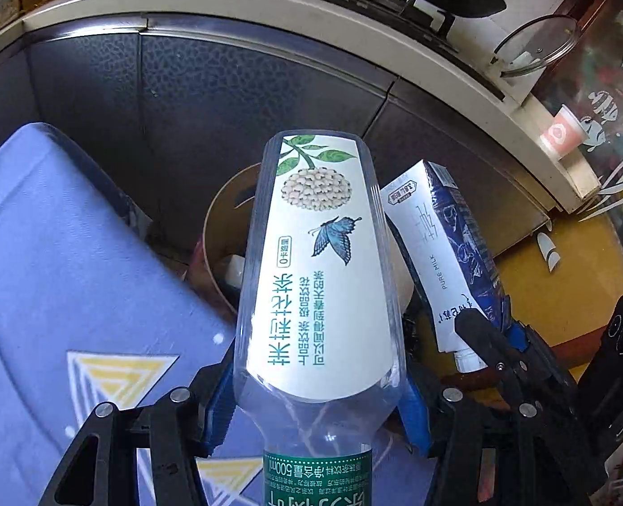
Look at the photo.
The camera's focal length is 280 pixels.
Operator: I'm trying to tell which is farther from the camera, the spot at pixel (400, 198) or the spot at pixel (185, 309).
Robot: spot at pixel (400, 198)
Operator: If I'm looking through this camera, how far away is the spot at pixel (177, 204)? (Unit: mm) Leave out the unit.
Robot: 575
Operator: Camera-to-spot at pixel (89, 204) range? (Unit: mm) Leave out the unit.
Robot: 154
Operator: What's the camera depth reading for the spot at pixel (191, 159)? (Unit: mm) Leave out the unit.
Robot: 458
